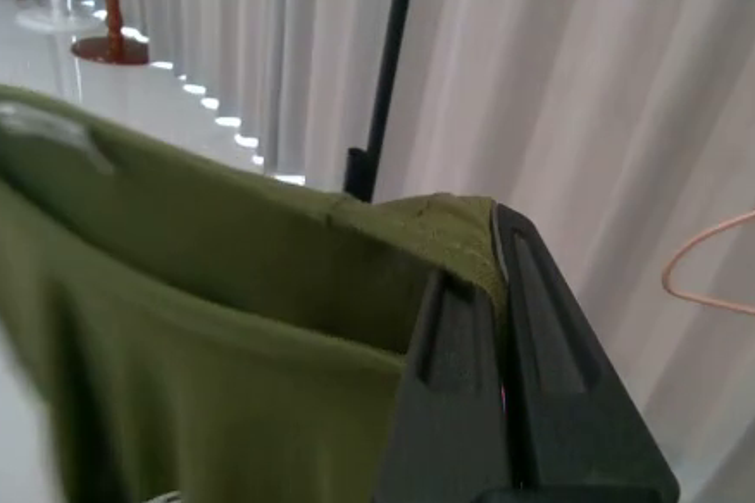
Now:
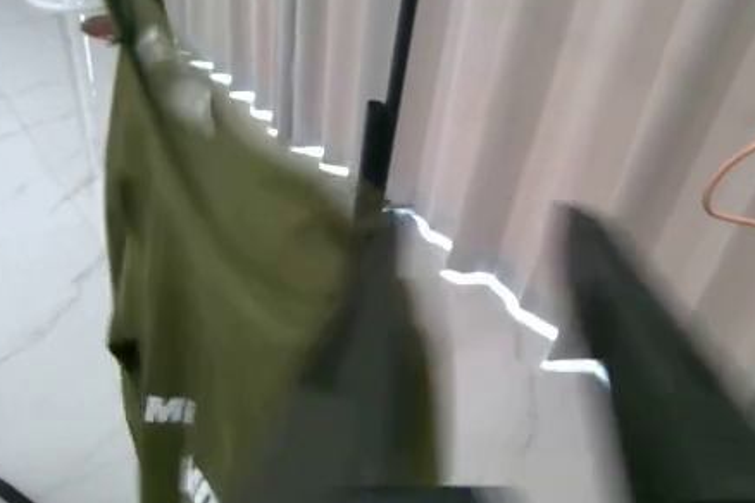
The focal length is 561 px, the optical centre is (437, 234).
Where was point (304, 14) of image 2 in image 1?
[294, 45]
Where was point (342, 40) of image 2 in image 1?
[331, 72]
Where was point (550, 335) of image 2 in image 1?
hidden
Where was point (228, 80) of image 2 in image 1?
[215, 106]
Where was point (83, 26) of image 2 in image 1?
[74, 48]
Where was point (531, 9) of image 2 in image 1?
[517, 50]
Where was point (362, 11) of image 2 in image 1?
[352, 44]
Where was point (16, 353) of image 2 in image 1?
out of view
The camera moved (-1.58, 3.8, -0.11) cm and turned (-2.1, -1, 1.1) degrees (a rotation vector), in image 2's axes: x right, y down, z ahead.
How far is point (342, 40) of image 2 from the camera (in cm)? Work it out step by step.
Match in image 1: (331, 72)
Lens distortion: small
With the camera's turn undone = (331, 72) rotated by (2.1, 1, -1.1) degrees = (337, 52)
Shift in y = 52 - 40 = 12 px
Pixels from centre = 52 - 234 = -182 px
Depth = (focal length * move down - pixels from centre * move ahead) / shift = (561 * 3.8 - (-182) * (-0.11)) / 12 = (2131.8 - 20.02) / 12 = 2111.78 / 12 = 176.0 cm
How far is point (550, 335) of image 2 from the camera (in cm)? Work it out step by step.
Match in image 1: hidden, so can't triangulate
Estimated depth ≈ 151.2 cm
